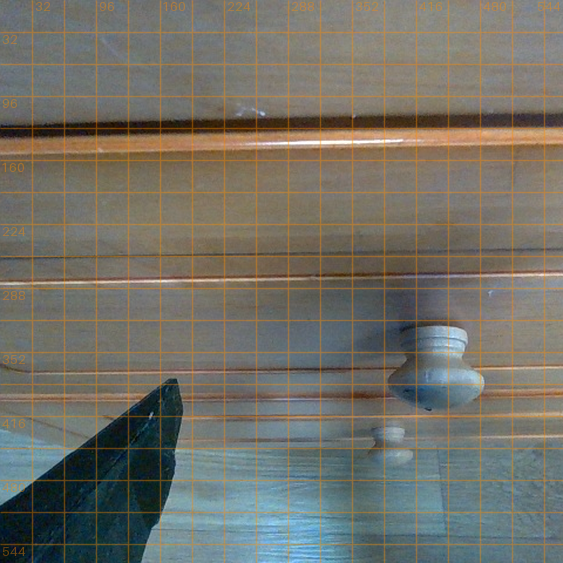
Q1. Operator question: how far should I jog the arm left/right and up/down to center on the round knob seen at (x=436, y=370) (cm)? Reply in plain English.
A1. Move 1.7 cm right and 0.1 cm up.

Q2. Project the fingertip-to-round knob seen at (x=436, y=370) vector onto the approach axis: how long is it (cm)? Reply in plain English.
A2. Estimated 0.6 cm.

